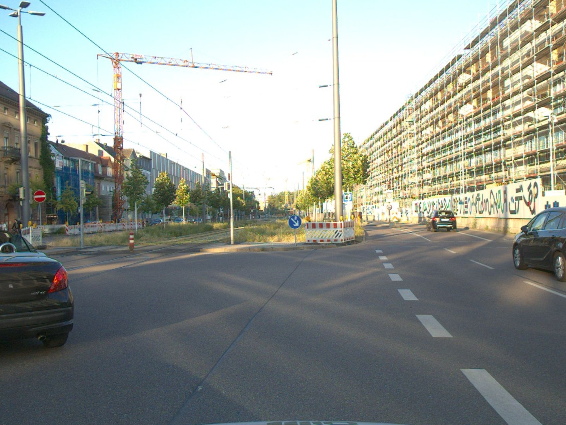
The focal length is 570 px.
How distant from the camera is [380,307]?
30.5 ft

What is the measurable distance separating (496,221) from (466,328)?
3464 centimetres

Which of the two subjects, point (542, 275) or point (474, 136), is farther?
point (474, 136)

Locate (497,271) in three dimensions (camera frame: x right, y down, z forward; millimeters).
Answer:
(5513, 1443, 14687)

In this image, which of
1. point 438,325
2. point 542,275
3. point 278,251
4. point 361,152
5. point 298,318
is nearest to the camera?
point 438,325

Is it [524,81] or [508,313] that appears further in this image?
[524,81]

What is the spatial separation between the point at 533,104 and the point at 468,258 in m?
37.0

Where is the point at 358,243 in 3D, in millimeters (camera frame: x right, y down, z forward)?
(3733, 1441, 28101)

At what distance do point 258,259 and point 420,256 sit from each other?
5.55 m

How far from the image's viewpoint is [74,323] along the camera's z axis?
6054mm

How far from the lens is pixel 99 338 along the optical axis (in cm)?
731

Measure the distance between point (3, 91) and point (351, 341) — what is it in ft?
236

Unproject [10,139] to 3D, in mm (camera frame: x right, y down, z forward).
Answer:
(-31409, -8032, 65822)

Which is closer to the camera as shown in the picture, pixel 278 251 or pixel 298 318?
pixel 298 318

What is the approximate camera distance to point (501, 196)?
3792cm

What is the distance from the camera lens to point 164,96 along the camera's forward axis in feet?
85.4

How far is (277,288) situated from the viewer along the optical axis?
39.0 feet

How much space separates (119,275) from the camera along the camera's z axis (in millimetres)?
14853

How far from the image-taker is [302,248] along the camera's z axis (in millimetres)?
24875

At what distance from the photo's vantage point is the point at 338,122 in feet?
92.1

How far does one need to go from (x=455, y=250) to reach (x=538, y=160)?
32.2 meters

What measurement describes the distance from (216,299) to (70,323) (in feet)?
14.3

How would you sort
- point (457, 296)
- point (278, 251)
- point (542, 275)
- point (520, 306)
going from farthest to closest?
point (278, 251) > point (542, 275) > point (457, 296) > point (520, 306)
